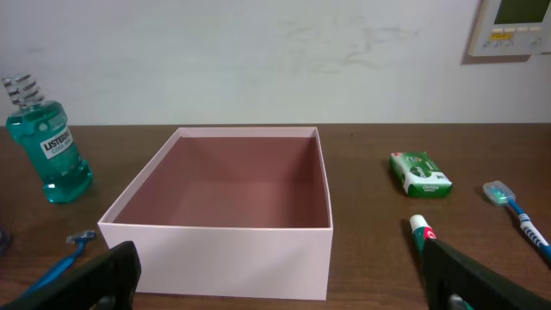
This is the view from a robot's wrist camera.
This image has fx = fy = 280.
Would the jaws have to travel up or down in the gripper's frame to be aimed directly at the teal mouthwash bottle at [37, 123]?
Down.
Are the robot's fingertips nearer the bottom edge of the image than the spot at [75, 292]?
No.
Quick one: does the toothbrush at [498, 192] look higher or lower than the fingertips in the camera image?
Higher.
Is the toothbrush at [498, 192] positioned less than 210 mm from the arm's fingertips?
No.
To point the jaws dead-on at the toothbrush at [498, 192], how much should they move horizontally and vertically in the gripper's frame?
30 cm to the right, then 13 cm down.
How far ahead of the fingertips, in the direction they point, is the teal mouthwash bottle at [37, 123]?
About 27 cm.
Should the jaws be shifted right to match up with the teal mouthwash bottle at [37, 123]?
No.
